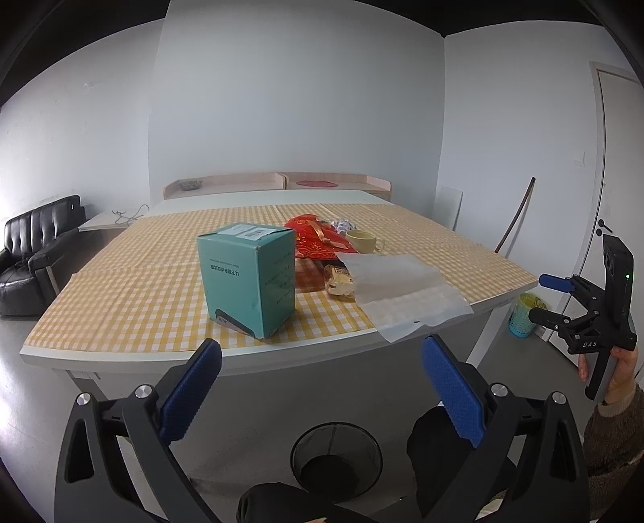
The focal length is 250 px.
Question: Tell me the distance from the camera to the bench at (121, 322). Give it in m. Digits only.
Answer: 0.280

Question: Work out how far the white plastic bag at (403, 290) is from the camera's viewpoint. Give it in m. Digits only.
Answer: 0.413

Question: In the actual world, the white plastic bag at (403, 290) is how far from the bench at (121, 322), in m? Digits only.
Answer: 0.468

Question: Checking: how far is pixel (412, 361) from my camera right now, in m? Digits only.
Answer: 1.217

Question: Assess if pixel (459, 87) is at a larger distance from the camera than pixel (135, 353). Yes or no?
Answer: Yes.

